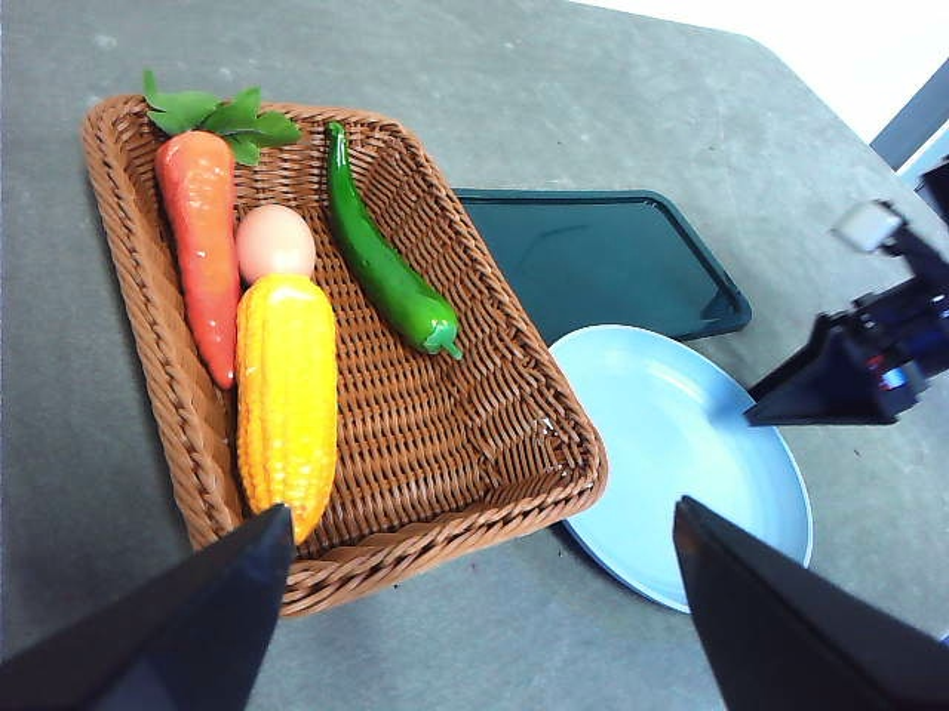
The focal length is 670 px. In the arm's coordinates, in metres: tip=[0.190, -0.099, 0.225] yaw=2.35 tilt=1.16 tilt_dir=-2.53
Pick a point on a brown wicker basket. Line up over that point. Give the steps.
Brown wicker basket: at (490, 443)
Where the gripper would land: below the picture
Offset right in the picture ≈ 0.068 m
Offset up in the picture ≈ 0.162 m
Picture right, in the arm's axes = (cos(yaw), sin(yaw)) = (cos(2.35), sin(2.35)) = (-0.703, 0.711)
Picture up, in the arm's axes = (-sin(yaw), cos(yaw)) = (-0.711, -0.703)
Move = offset right * picture right + offset up * picture up = 0.068 * (-0.703, 0.711) + 0.162 * (-0.711, -0.703) = (-0.163, -0.066) m
Target = tip + move = (0.190, -0.099) + (-0.163, -0.066) = (0.027, -0.165) m
Distance to move = sqrt((-0.163)^2 + (-0.066)^2) = 0.176 m
Already lined up (within 0.02 m)? 0.176 >= 0.02, so no
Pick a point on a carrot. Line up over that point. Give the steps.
Carrot: at (202, 245)
Where the gripper would land: below the picture
Offset right in the picture ≈ -0.103 m
Offset up in the picture ≈ 0.217 m
Picture right, in the arm's axes = (cos(yaw), sin(yaw)) = (cos(2.35), sin(2.35)) = (-0.703, 0.711)
Picture up, in the arm's axes = (-sin(yaw), cos(yaw)) = (-0.711, -0.703)
Move = offset right * picture right + offset up * picture up = -0.103 * (-0.703, 0.711) + 0.217 * (-0.711, -0.703) = (-0.082, -0.226) m
Target = tip + move = (0.190, -0.099) + (-0.082, -0.226) = (0.108, -0.325) m
Distance to move = sqrt((-0.082)^2 + (-0.226)^2) = 0.240 m
Already lined up (within 0.02 m)? 0.240 >= 0.02, so no
